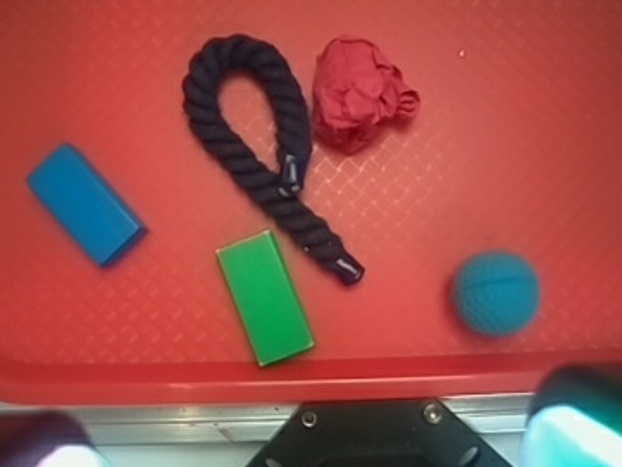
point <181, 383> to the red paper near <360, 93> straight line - 6.5 inches
